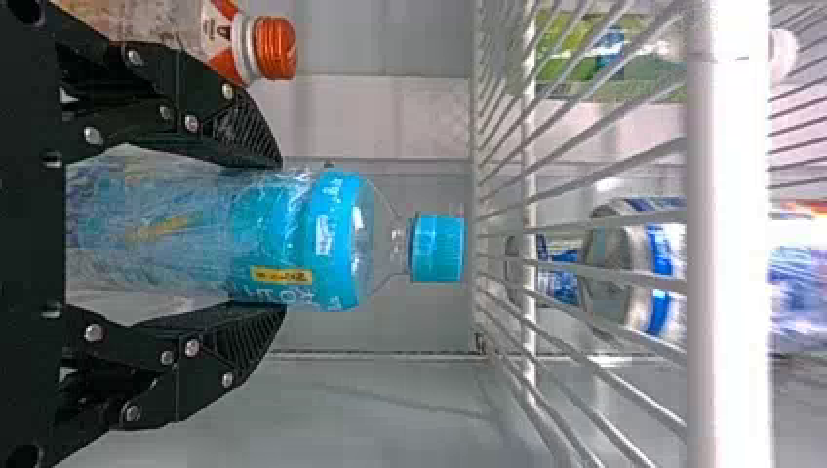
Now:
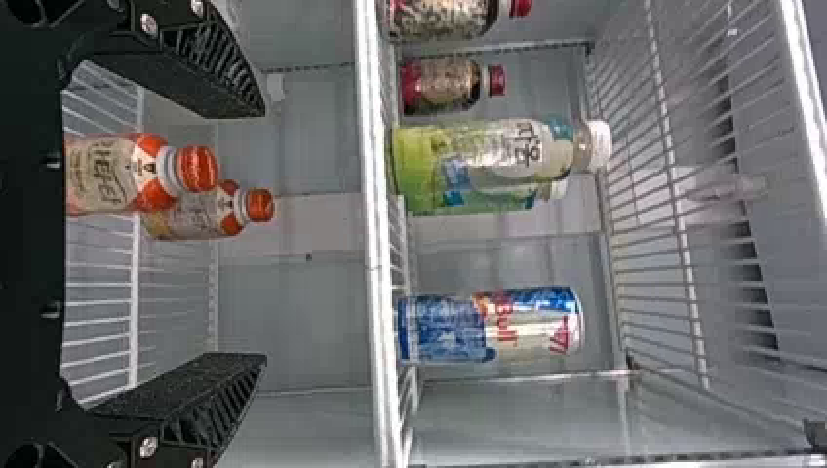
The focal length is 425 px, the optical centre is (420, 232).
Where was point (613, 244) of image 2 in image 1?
hidden
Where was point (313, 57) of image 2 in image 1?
out of view
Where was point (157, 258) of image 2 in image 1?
hidden
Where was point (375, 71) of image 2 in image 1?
out of view
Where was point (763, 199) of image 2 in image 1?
out of view
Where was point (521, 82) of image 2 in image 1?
out of view
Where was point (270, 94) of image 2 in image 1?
out of view
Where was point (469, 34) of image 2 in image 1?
out of view
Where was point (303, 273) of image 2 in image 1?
hidden
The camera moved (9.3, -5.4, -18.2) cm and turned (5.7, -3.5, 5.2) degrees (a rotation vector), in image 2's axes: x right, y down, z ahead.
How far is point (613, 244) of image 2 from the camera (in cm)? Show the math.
Same point in image 1: hidden, so can't triangulate
Depth ≈ 57.9 cm
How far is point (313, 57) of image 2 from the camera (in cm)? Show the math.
Same point in image 1: out of view, so can't triangulate
Depth ≈ 60.5 cm
